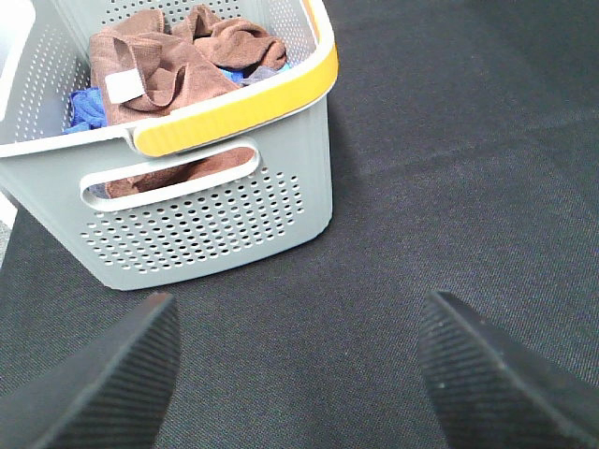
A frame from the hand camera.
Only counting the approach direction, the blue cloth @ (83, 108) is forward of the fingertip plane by 39.1 centimetres.
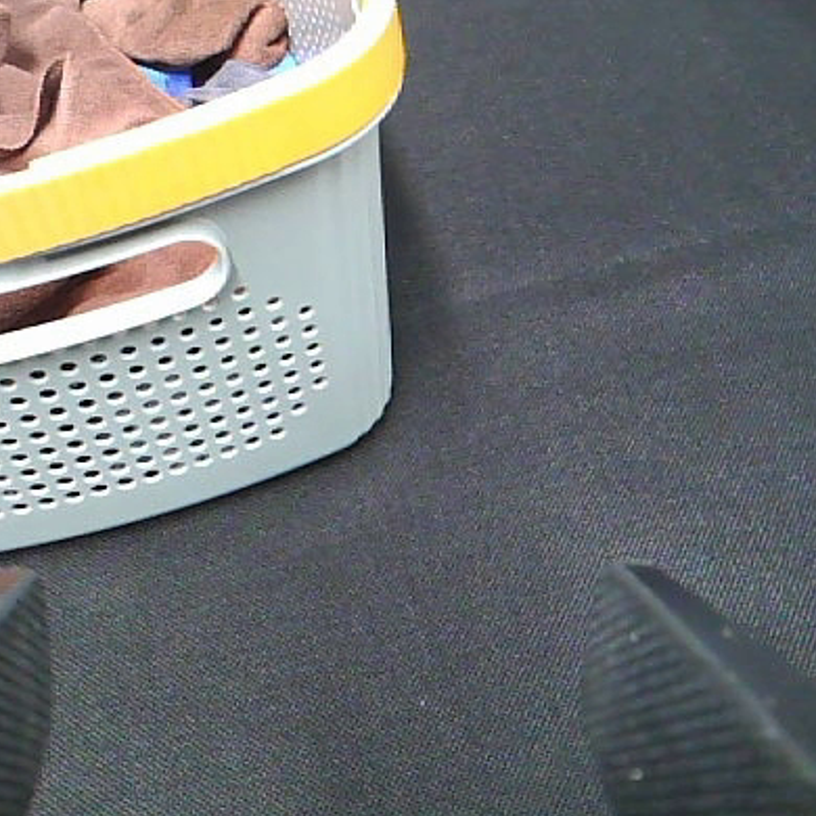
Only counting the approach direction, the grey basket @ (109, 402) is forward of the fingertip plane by 22.7 centimetres.
